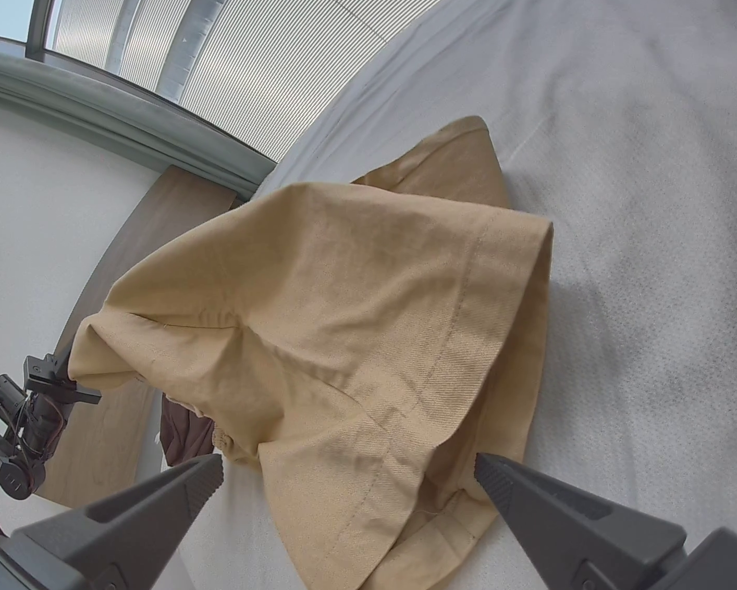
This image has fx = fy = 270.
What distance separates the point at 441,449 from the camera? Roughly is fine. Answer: roughly 4 inches
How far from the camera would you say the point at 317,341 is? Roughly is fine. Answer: roughly 6 inches
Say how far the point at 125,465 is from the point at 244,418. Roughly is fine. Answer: roughly 35 inches
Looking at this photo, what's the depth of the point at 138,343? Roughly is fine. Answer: roughly 7 inches
